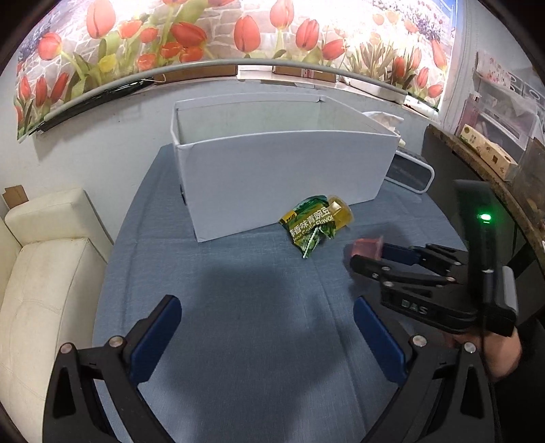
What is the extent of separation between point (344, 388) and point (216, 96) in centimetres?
41.9

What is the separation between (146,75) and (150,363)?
0.526m

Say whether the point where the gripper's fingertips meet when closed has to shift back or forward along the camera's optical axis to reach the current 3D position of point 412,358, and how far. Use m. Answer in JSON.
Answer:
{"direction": "back", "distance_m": 0.075}

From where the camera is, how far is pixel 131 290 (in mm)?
182

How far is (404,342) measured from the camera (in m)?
0.062

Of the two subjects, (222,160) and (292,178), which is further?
(292,178)

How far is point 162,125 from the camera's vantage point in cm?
44.7

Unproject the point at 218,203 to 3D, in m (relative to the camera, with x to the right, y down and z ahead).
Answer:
(-0.050, -0.032, 0.201)

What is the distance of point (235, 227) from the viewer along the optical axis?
0.238 meters

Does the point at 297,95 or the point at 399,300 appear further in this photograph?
the point at 297,95

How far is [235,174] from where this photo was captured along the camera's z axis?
184 mm

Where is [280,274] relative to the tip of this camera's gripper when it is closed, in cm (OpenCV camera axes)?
(1.3, 0.6, 8.4)

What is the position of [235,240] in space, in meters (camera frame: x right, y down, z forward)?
(-0.038, 0.006, 0.240)

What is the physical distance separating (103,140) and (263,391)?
68.3 cm

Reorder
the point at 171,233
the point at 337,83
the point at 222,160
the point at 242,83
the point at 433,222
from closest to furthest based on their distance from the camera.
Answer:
the point at 222,160, the point at 171,233, the point at 433,222, the point at 242,83, the point at 337,83

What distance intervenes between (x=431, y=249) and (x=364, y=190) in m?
0.138

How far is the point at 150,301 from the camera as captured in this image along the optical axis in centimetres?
17.8

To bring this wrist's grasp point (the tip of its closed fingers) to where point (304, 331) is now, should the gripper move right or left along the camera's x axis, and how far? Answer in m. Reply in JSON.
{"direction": "right", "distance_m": 0.033}

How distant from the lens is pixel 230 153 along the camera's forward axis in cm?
16.6

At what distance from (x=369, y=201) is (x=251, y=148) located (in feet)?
0.765

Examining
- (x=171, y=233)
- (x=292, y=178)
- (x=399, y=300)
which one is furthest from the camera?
(x=171, y=233)

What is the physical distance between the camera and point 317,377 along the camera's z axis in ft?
0.479

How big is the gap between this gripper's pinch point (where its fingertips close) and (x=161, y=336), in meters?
0.071

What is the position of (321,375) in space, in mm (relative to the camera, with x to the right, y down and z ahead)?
(45, 120, 147)

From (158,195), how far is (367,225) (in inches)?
12.36

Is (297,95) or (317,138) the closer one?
(317,138)

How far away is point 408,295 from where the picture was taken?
0.122 m
